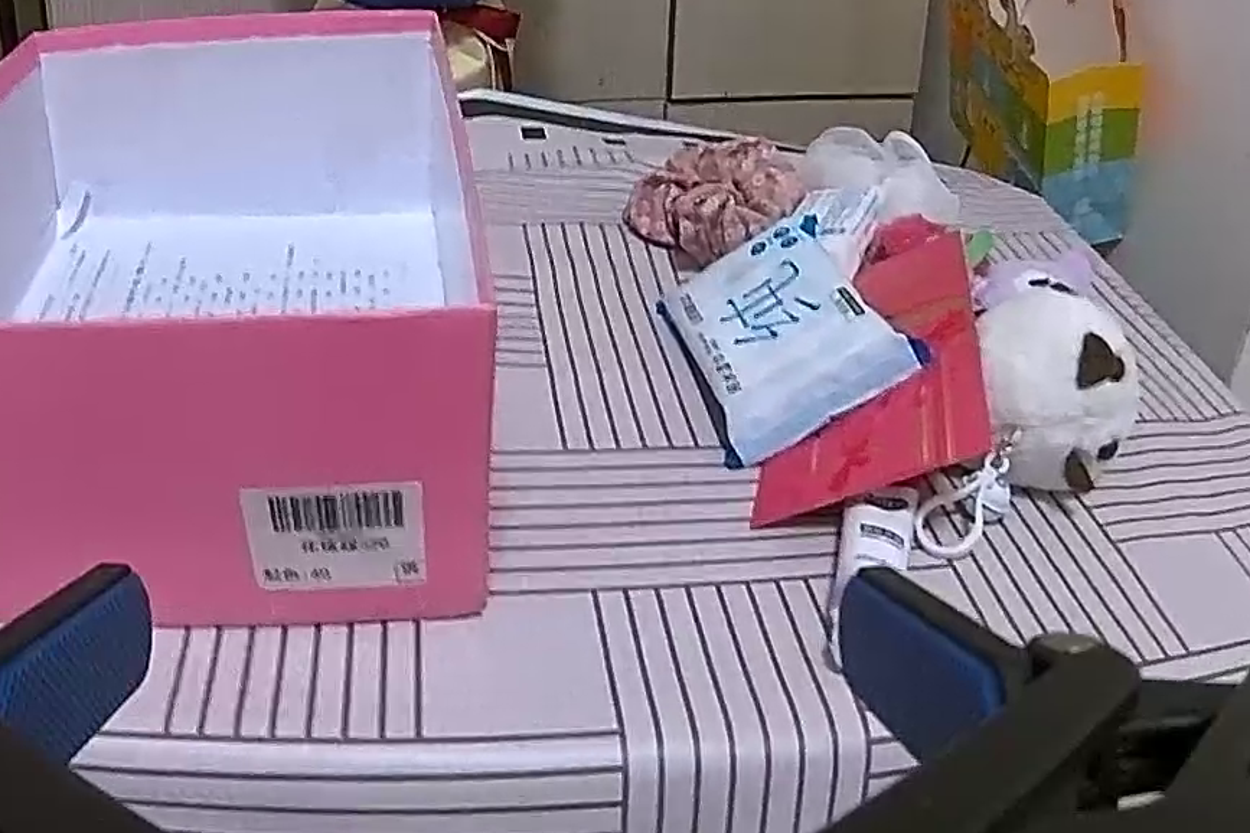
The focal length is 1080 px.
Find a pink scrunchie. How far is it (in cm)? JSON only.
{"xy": [708, 199], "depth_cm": 50.3}
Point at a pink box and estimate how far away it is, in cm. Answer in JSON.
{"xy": [28, 394], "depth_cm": 26.5}
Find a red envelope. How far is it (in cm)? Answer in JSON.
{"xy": [933, 420], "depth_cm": 34.7}
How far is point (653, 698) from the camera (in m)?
0.295
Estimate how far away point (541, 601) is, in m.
0.331
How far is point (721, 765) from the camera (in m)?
0.276
